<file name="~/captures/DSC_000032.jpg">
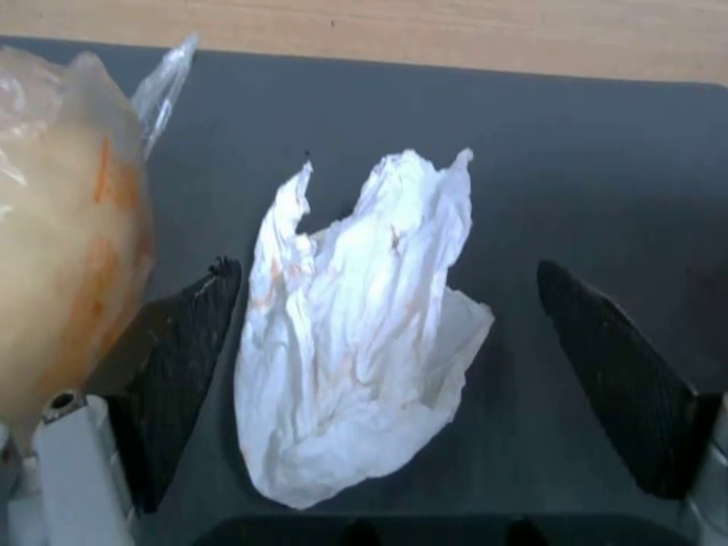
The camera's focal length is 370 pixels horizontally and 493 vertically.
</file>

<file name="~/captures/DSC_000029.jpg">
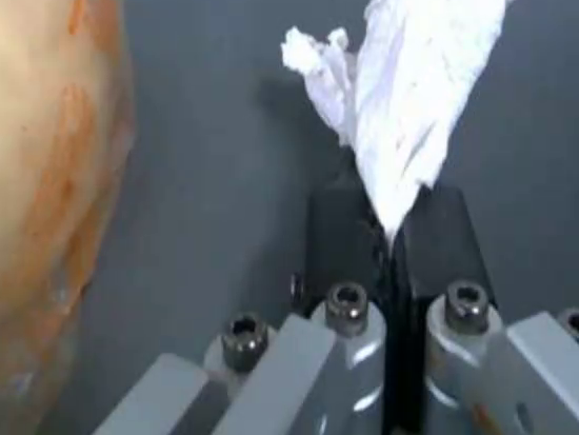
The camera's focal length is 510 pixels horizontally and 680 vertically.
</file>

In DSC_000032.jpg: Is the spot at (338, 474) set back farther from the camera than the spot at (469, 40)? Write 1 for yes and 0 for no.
0
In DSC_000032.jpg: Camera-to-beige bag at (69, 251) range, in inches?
roughly 3.5 inches
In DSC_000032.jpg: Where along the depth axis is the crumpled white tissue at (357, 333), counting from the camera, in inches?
roughly 3.9 inches
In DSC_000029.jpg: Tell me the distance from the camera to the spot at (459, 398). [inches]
roughly 3.6 inches
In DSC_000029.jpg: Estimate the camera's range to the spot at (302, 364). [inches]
roughly 3.0 inches
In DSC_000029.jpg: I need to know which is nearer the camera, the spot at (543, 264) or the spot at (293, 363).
the spot at (293, 363)
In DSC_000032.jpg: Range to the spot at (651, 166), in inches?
roughly 8.3 inches
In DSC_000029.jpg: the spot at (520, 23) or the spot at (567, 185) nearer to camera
the spot at (567, 185)
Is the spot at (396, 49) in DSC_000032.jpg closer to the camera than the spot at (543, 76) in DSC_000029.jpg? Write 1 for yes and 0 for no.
0
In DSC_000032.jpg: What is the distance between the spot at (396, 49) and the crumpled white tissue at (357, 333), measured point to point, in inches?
roughly 6.9 inches
